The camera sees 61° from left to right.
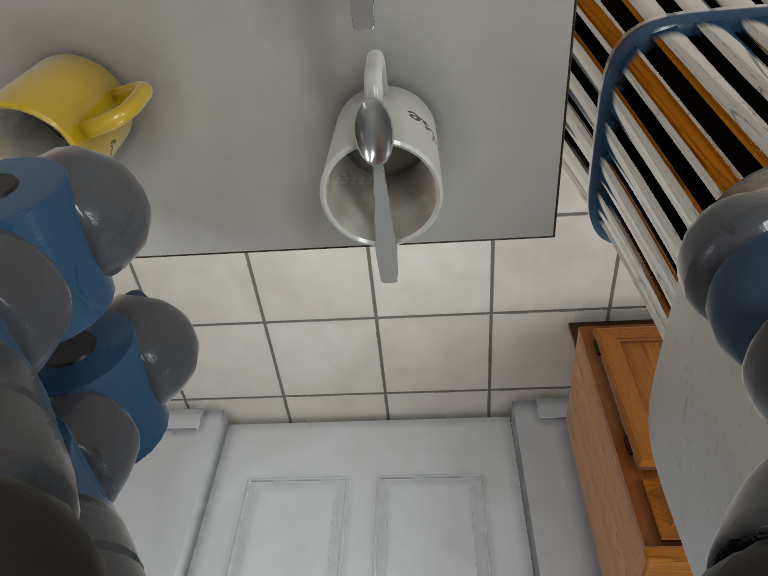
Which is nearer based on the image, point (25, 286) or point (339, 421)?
point (25, 286)

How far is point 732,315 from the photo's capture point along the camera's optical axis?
0.093 meters

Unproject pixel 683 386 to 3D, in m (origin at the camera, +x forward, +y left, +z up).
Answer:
(0.498, -0.230, -0.076)

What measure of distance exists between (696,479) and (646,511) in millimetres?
844

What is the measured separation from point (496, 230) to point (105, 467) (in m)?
0.474

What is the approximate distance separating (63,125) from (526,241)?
1.328 m

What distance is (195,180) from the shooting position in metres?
0.526

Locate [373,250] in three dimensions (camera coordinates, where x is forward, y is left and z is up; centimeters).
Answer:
(164.1, 2.7, 9.5)

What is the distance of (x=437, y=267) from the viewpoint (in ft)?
5.470

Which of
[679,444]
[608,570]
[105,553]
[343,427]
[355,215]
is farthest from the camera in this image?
[343,427]

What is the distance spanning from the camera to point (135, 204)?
10.1 centimetres

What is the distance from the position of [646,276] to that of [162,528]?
1.495m

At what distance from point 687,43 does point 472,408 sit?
4.740ft

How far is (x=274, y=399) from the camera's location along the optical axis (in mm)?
2004

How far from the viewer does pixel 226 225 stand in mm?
552

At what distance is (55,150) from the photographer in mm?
103

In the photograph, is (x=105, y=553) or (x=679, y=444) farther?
(x=679, y=444)

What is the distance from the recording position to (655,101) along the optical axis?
67.8cm

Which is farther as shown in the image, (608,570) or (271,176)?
(608,570)

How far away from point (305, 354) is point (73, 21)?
1476 mm

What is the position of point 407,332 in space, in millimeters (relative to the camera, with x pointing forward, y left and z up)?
(1811, -66, -124)

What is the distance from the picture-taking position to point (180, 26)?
1.478 feet

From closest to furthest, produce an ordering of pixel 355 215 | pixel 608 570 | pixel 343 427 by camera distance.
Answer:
1. pixel 355 215
2. pixel 608 570
3. pixel 343 427
